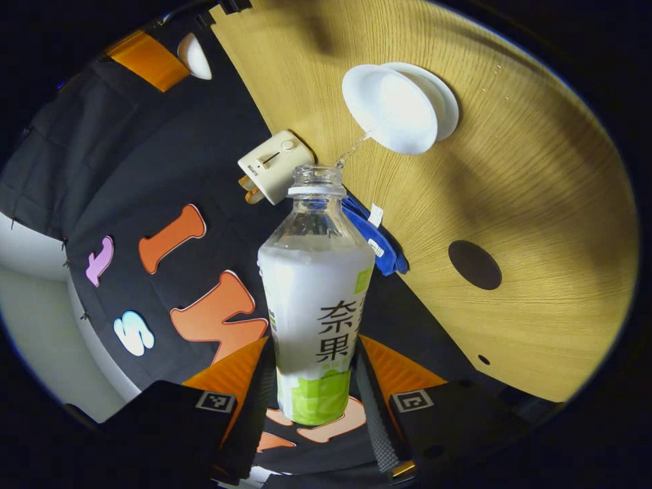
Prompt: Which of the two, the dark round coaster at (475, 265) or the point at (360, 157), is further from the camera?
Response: point at (360, 157)

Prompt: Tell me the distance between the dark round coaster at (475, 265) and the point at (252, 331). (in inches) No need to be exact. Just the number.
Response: 22

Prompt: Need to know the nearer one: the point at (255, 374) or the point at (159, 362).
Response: point at (255, 374)

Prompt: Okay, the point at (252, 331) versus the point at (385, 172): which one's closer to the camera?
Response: point at (385, 172)

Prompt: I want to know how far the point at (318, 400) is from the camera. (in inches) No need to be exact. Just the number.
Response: 4

